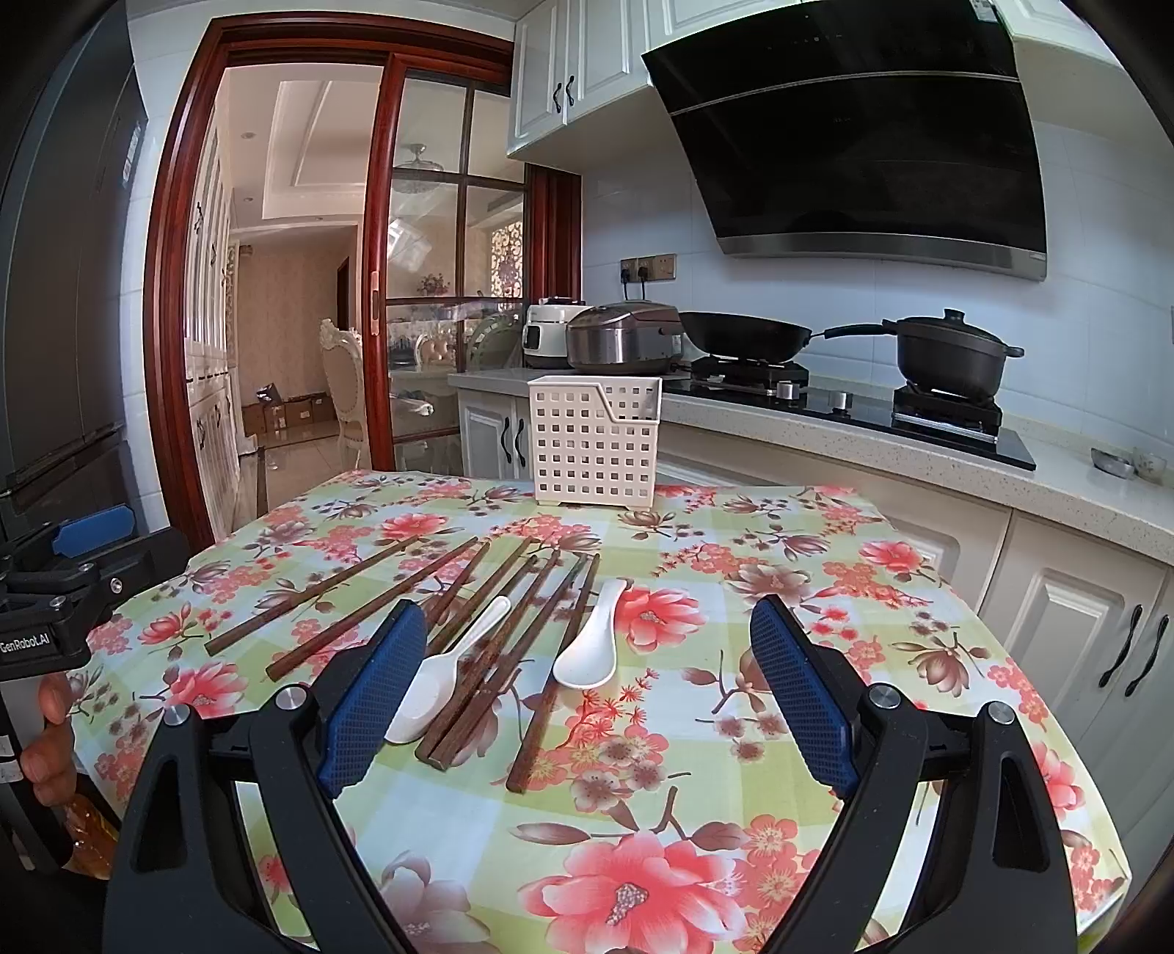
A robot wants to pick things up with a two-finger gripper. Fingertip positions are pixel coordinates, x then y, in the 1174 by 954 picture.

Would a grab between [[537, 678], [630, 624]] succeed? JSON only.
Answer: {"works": true}

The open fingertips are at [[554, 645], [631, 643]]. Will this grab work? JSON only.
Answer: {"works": true}

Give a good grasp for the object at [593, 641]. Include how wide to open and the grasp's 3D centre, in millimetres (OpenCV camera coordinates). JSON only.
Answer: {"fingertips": [[564, 639], [629, 644]], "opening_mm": 44, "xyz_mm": [4, 104, 289]}

